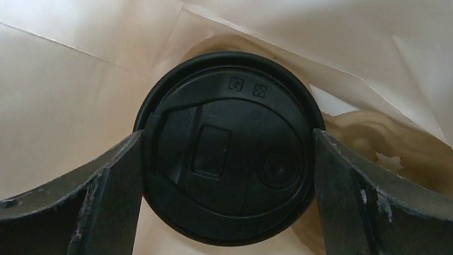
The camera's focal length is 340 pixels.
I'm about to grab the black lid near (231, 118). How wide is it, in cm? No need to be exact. 7 cm
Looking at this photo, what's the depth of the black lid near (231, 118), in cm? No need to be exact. 14 cm
